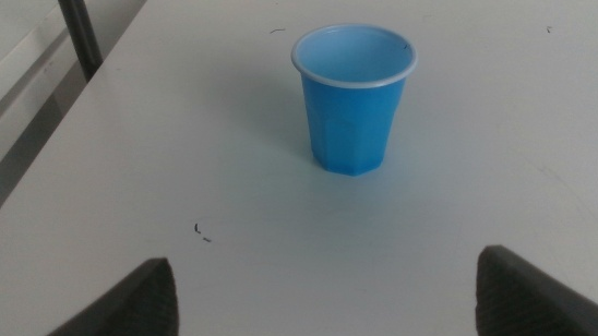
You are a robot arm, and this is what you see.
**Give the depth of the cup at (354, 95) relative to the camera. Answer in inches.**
around 10.5 inches

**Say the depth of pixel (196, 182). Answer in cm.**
around 32.3 centimeters

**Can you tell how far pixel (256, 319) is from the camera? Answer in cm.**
around 24.6 centimeters

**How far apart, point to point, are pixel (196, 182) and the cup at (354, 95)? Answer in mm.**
around 121 millimeters

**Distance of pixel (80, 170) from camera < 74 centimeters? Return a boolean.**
true

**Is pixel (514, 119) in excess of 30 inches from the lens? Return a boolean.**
false

